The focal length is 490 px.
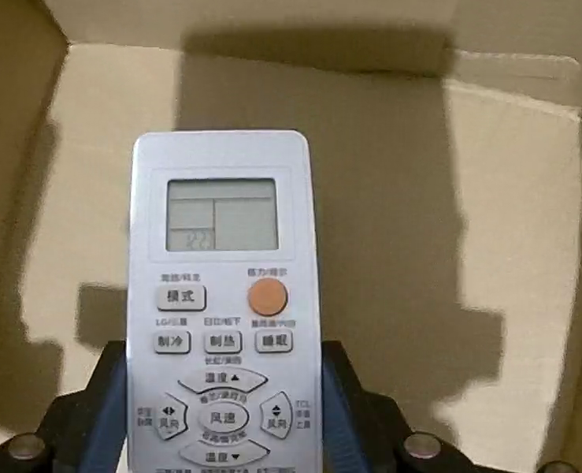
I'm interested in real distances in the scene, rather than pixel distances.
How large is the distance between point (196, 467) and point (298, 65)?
0.429 ft

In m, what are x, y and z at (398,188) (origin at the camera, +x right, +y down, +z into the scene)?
(0.035, -0.015, 0.155)

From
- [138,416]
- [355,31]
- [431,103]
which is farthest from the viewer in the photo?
[431,103]

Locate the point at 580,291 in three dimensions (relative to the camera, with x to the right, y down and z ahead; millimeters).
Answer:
(101, 19, 146)

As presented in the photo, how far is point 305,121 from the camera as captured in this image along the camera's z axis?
160mm

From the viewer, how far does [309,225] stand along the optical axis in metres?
0.121

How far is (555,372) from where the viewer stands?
14.3 cm

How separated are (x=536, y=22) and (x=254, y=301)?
0.108 metres

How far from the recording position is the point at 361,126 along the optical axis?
0.521 ft

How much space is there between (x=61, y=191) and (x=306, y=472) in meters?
0.127

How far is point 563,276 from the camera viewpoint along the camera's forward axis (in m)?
0.148

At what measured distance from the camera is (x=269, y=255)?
0.118 meters

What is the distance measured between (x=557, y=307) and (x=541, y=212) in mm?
33

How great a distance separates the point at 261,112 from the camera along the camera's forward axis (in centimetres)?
16.2

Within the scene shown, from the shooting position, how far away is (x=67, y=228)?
0.159 metres

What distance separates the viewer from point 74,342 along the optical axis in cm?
15.3

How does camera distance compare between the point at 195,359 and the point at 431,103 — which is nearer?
the point at 195,359

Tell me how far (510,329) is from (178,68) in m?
0.146

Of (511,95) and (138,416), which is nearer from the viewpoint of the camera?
(138,416)

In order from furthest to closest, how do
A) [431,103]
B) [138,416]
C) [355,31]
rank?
[431,103]
[355,31]
[138,416]

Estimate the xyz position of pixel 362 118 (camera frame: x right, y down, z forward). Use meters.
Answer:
(0.025, -0.039, 0.159)

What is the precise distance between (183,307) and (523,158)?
0.403 feet

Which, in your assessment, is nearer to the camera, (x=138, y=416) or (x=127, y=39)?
(x=138, y=416)
